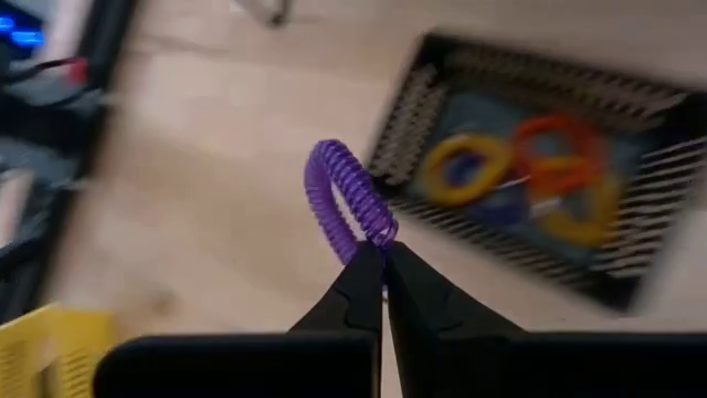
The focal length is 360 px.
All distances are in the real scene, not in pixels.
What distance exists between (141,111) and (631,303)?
467 millimetres

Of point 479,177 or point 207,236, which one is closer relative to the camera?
point 479,177

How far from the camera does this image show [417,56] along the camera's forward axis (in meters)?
0.220

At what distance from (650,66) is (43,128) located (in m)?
0.556

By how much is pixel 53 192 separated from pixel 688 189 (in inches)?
22.63

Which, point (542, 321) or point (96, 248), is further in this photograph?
point (96, 248)

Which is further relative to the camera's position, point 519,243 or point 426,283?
point 519,243

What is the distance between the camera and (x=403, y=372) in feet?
0.269

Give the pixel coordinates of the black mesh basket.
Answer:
(619, 281)

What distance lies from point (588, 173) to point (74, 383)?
441mm

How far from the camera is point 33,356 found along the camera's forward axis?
0.377 m

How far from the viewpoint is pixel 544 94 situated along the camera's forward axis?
222 mm

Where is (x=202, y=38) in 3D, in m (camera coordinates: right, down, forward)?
(-0.161, -0.171, 0.386)

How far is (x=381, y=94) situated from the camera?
289 mm

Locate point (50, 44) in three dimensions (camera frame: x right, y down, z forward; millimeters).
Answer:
(-425, -214, 504)

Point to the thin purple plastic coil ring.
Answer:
[345,203]

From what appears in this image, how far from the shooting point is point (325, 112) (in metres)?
0.308

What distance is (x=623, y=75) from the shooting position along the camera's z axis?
181mm

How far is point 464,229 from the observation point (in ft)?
0.772
